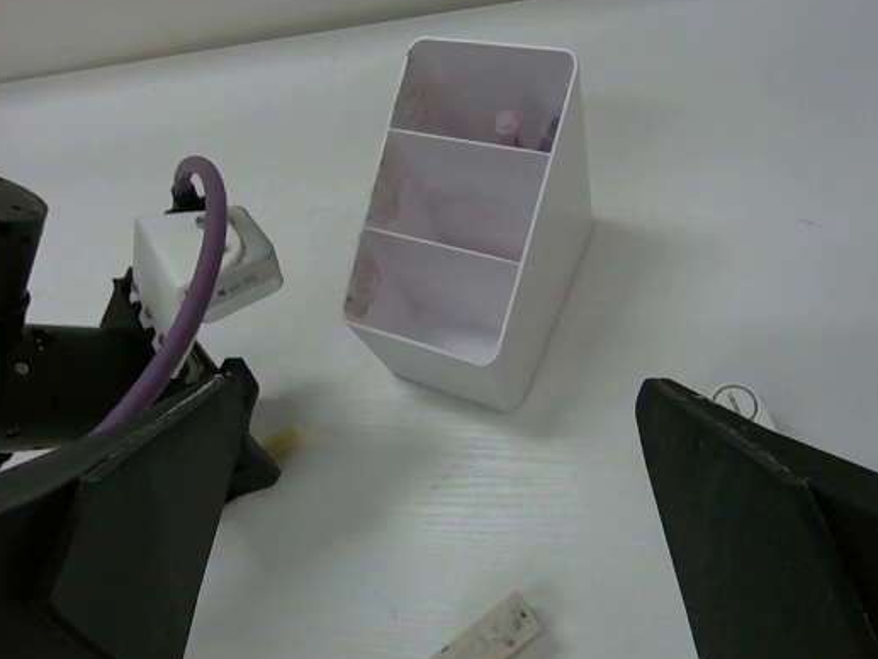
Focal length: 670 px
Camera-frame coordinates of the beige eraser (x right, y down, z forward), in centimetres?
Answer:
(2.3, 15.9, 30.4)
